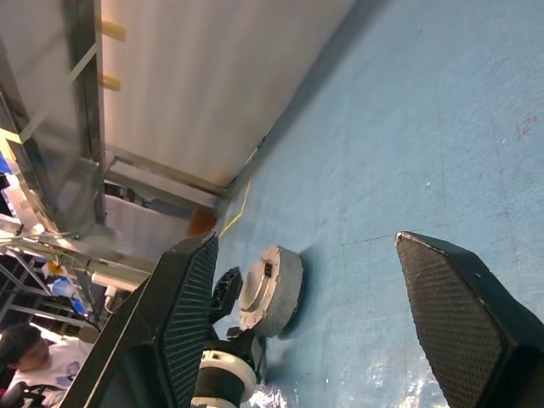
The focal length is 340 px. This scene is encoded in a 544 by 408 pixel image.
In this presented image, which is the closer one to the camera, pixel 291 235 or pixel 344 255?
pixel 344 255

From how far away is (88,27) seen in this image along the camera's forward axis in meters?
0.596

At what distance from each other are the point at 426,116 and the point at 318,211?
0.153m

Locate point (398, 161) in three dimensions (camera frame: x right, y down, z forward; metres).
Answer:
(0.103, -0.034, 0.263)

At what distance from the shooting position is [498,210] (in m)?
0.168

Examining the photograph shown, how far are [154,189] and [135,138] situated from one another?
20.3 centimetres

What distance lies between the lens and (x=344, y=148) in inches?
14.38

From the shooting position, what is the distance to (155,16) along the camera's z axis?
0.632 meters

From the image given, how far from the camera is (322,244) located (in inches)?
13.00

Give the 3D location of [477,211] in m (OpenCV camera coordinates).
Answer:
(0.113, 0.004, 0.180)

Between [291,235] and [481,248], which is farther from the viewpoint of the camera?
[291,235]

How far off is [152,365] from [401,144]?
0.255 metres

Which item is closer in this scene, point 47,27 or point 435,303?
point 435,303

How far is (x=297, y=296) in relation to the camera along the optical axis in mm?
324

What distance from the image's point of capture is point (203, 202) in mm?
1069

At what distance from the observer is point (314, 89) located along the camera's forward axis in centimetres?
56.9

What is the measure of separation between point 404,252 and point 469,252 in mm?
22

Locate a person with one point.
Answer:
(25,361)
